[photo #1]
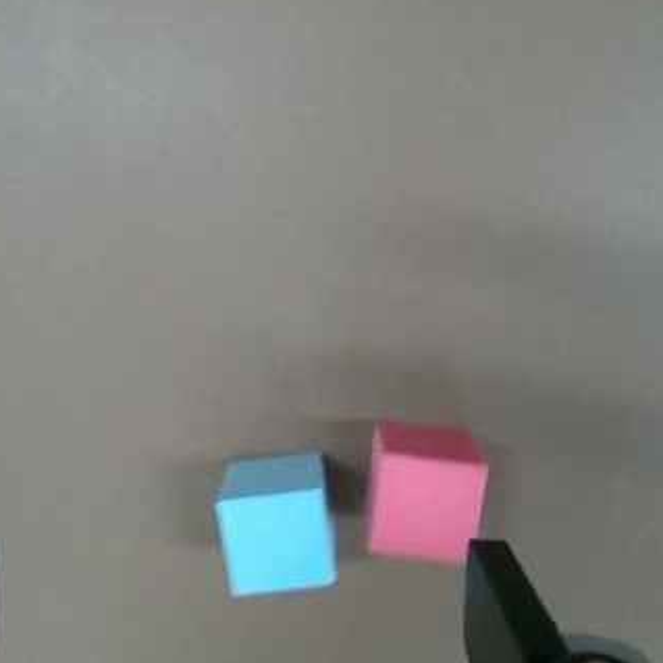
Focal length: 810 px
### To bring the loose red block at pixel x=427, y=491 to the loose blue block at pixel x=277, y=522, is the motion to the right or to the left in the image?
left

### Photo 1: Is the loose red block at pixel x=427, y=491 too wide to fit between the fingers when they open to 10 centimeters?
nope

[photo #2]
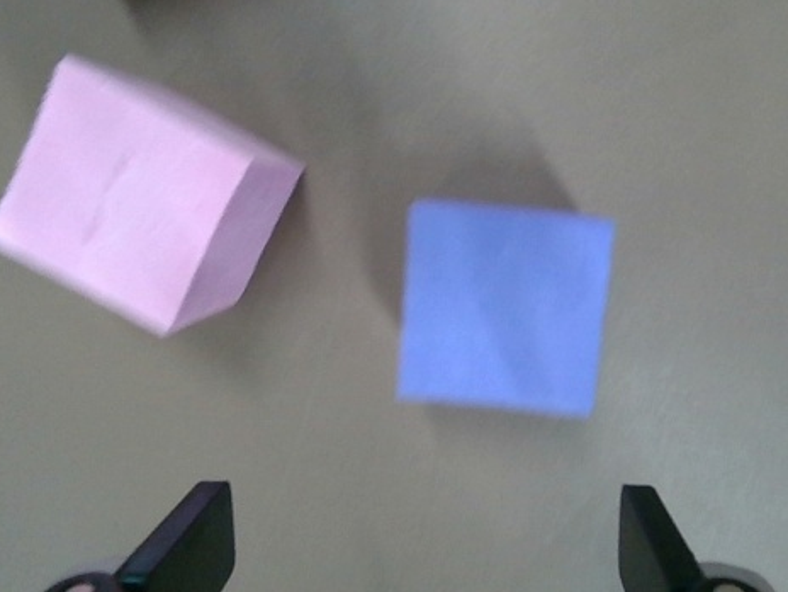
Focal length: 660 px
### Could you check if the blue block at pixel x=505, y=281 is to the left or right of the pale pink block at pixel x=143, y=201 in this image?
right

